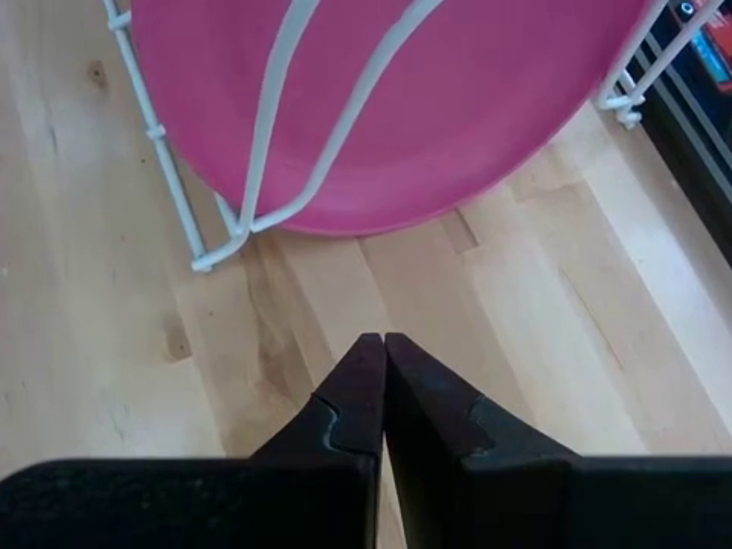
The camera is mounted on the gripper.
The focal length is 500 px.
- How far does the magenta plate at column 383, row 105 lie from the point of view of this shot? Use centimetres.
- 19.8 centimetres.
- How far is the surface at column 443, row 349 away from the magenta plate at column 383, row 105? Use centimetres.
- 11.1 centimetres.
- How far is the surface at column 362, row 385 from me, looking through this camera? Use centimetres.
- 7.8 centimetres.
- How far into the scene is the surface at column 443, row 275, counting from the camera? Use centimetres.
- 24.3 centimetres.
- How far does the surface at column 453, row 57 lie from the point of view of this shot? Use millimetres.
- 196 millimetres.
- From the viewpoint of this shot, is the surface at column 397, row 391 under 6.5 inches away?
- Yes.
